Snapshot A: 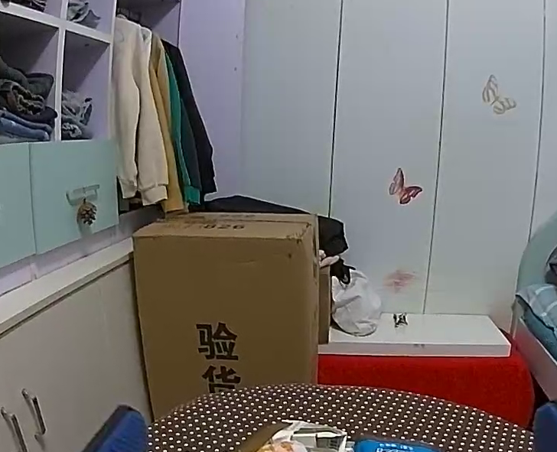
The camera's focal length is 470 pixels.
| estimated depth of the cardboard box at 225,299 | 3.8 ft. |
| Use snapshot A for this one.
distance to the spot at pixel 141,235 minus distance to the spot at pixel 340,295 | -1.5 ft. |
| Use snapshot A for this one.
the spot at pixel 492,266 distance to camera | 5.7 ft. |
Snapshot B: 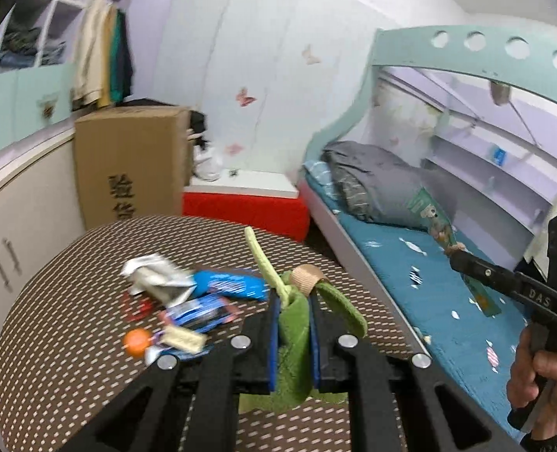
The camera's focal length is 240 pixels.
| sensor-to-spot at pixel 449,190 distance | 4.3 ft. |
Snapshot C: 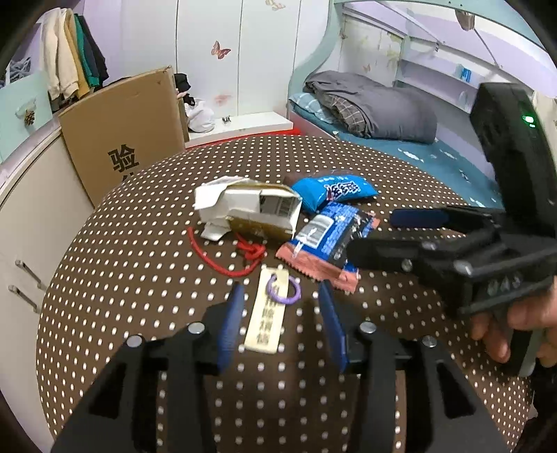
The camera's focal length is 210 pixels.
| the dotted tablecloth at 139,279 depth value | 0.5 ft. |
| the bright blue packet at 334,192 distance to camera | 0.6 ft. |
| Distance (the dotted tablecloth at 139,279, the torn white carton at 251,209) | 0.3 ft. |
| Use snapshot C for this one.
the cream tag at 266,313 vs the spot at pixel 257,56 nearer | The cream tag at 266,313. |
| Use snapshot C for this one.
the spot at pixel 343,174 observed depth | 0.8 ft. |
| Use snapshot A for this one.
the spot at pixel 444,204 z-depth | 5.7 ft. |
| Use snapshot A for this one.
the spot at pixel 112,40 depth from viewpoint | 4.1 ft. |
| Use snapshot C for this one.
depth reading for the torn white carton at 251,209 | 0.5 ft. |
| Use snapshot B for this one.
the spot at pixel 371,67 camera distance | 4.4 ft. |
